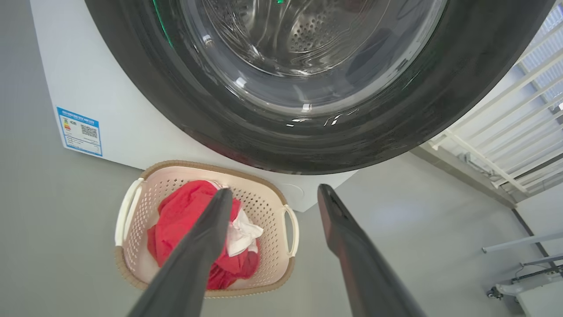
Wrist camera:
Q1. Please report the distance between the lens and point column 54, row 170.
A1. ~37.6 cm

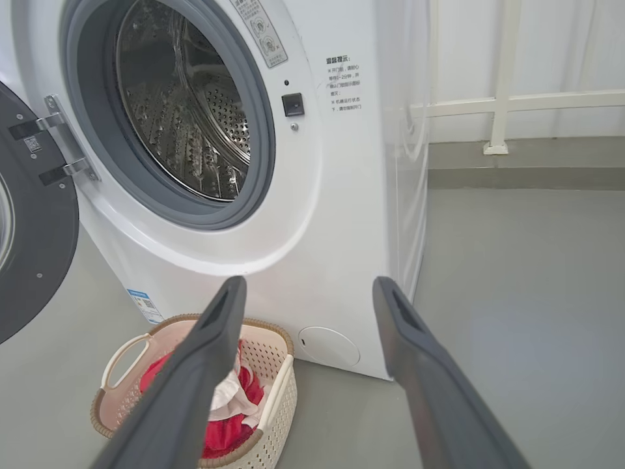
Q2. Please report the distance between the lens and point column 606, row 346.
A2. ~50.7 cm

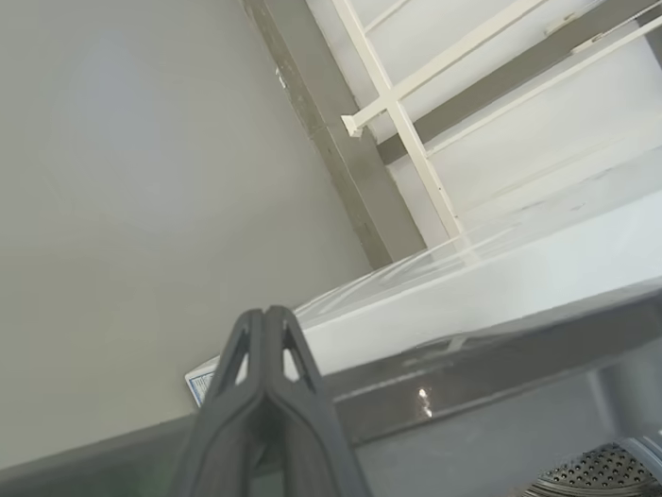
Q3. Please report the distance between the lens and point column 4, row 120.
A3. ~59.0 cm

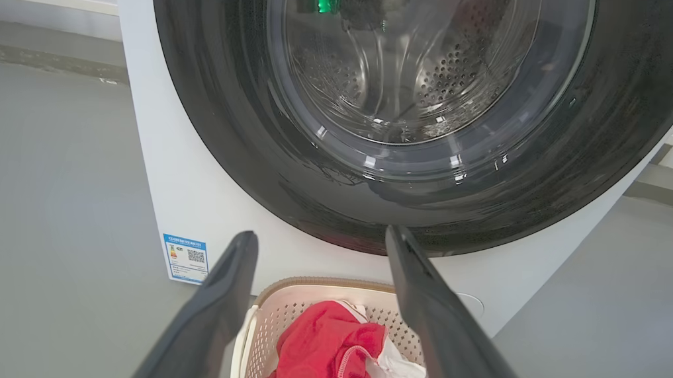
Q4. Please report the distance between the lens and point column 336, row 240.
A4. ~40.6 cm

